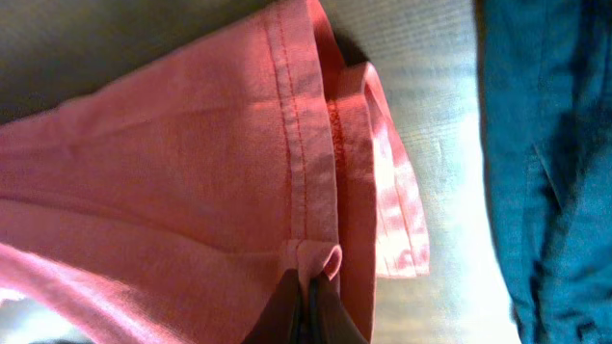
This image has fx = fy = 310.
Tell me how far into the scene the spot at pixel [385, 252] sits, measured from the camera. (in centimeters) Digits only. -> 21
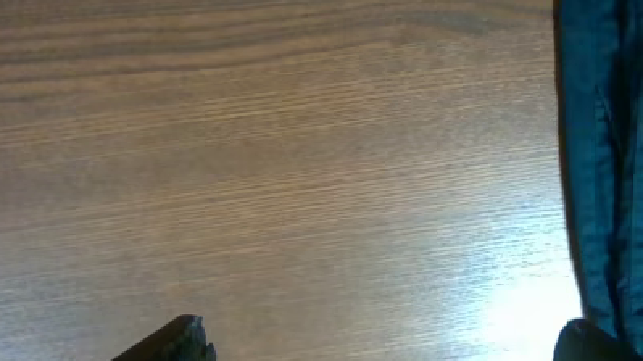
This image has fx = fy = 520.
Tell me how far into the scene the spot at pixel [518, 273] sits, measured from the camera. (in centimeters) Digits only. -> 31
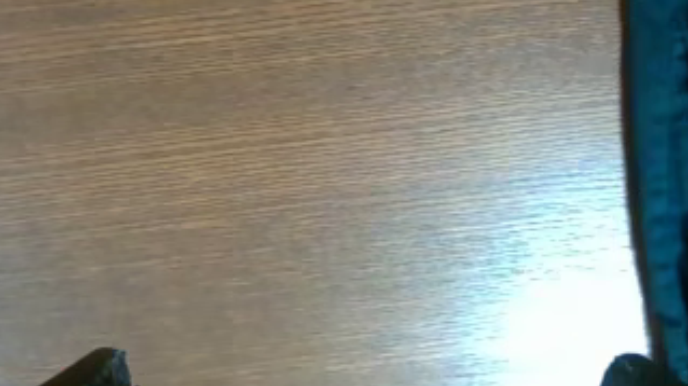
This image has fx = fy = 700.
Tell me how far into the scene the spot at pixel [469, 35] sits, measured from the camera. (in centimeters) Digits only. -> 28
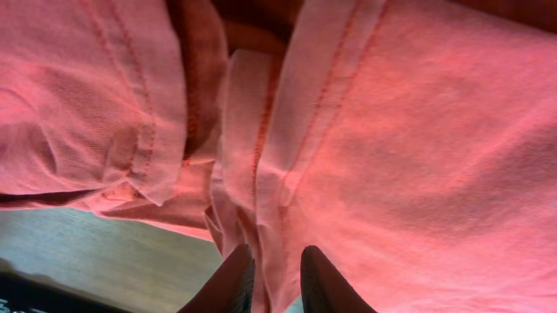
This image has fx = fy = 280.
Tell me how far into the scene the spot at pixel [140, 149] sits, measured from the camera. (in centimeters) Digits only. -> 11
